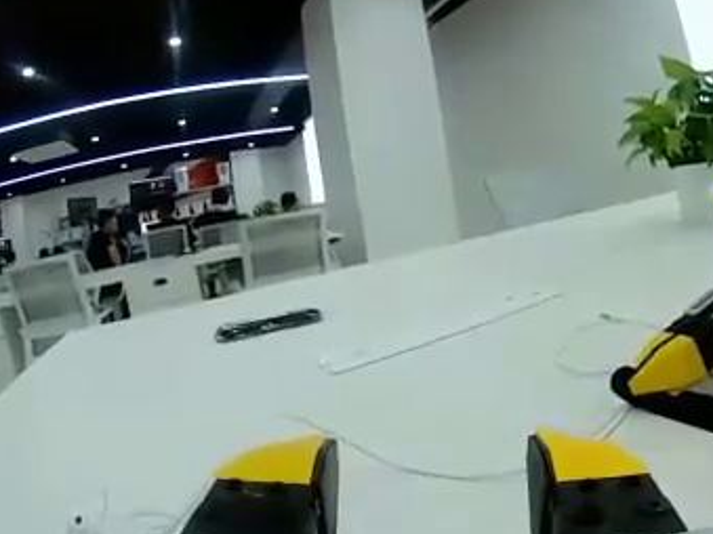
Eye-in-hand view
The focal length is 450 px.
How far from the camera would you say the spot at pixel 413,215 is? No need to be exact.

about 109 inches

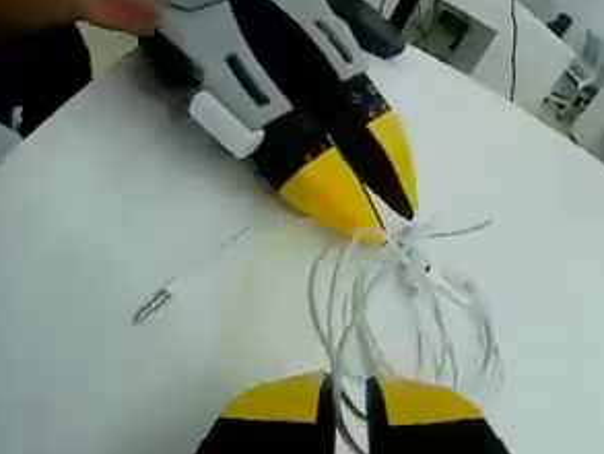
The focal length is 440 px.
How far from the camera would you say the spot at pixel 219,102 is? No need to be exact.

about 7 inches

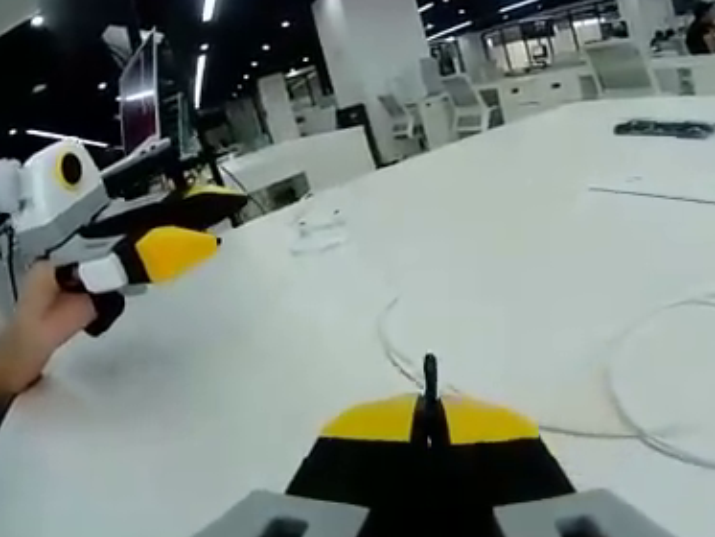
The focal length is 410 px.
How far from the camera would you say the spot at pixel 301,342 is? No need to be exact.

about 10 inches

